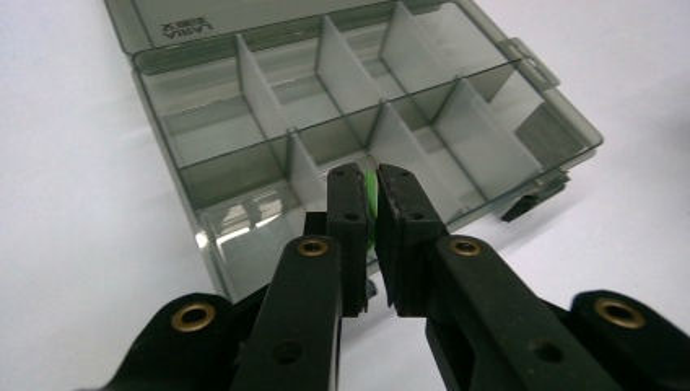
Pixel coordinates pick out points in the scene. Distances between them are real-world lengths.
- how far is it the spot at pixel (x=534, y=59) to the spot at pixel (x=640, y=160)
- Roughly 11.0 cm
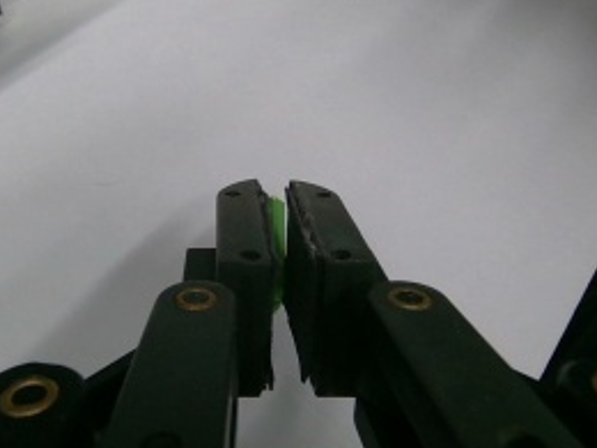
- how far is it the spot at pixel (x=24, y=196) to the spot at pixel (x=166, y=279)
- Roughly 4.0 cm
